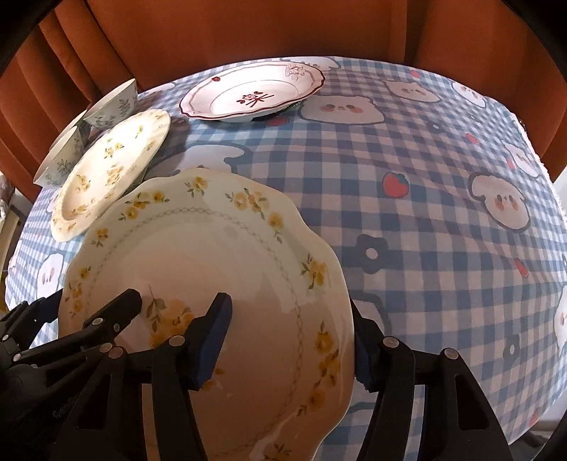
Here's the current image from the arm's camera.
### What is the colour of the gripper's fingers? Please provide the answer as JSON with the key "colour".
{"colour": "black"}

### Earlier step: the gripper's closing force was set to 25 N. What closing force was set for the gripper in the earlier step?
25 N

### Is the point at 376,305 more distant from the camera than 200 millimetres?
no

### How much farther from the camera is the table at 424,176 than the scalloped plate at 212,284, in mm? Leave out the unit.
32

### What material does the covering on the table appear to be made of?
Fabric

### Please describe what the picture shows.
The picture shows a black gripper at a large floral plate, with other dishes nearby on a table covered with a blue and white checked cloth.

